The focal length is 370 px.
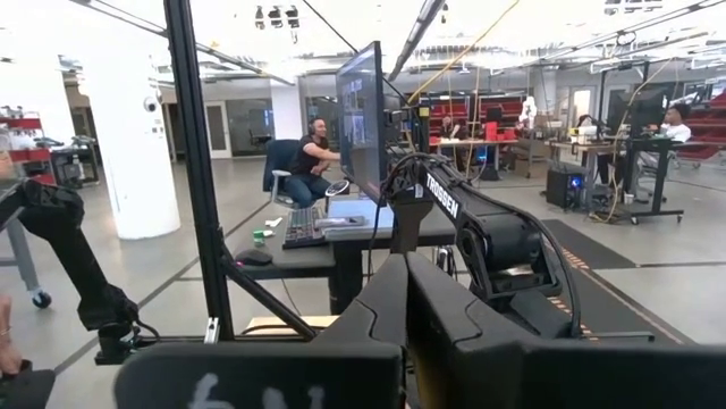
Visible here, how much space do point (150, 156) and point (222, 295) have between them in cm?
379.4

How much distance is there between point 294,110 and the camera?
527.3 cm

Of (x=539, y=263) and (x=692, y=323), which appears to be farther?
(x=692, y=323)

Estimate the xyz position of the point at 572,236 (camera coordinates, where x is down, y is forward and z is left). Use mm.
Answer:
(290, 3719, -2077)

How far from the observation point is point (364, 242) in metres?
1.152

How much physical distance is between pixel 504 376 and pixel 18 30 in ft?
20.975

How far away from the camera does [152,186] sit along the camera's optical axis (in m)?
3.962

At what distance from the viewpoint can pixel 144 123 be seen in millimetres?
3782

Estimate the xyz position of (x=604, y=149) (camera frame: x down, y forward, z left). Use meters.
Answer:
(-0.691, 4.277, -2.767)

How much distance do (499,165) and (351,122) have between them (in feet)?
15.838

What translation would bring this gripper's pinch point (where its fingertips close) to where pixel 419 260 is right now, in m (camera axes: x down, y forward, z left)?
(-0.004, -0.010, -0.003)

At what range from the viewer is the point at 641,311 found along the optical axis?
241.0 centimetres

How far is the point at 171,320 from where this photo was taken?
100.55 inches

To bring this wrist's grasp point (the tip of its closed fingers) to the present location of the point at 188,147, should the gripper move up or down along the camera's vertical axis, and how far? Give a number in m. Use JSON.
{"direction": "up", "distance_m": 0.131}

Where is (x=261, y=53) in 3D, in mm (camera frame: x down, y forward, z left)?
(-2060, 4887, 1427)

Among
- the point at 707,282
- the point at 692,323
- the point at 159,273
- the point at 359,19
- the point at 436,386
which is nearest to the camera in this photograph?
the point at 436,386

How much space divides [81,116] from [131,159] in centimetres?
229.7

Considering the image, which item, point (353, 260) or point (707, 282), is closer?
point (353, 260)

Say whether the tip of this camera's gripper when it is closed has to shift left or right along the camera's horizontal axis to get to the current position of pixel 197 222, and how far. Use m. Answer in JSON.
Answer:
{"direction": "left", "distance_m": 0.340}

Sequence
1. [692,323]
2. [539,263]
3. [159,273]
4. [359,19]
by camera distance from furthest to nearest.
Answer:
[359,19] > [159,273] > [692,323] > [539,263]

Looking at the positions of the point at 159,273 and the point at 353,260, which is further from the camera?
the point at 159,273

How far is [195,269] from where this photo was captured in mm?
3336

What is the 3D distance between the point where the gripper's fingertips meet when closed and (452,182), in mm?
386

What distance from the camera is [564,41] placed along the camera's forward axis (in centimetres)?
497.3

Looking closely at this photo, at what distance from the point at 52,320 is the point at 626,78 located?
22.150 feet

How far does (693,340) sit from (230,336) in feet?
8.494

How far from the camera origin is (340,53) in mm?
4985
